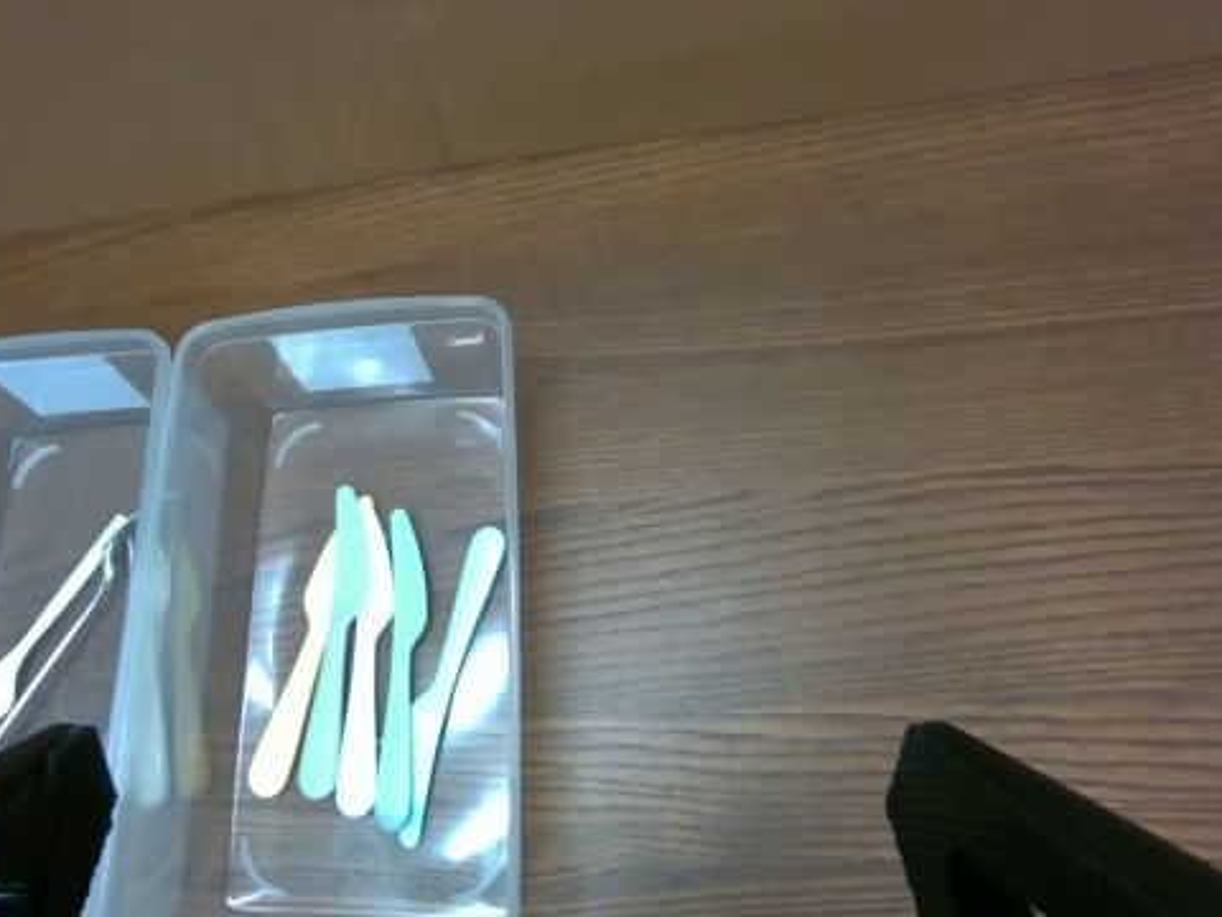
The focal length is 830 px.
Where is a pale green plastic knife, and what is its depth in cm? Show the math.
Position in the image: (324, 729)
Opposite edges: (317, 799), (357, 501)
Apparent size = √((357 - 317)² + (799 - 501)²) = 301 px
Physical size ≈ 16.6 cm
Distance from the camera = focal length × physical size / apparent size = 830 × 16.6 / 301 = 45.8 cm
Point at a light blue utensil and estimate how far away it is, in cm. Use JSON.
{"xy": [487, 546], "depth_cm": 47.5}
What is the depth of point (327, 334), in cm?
45.7
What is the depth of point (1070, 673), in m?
0.411
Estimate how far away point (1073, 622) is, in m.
0.419
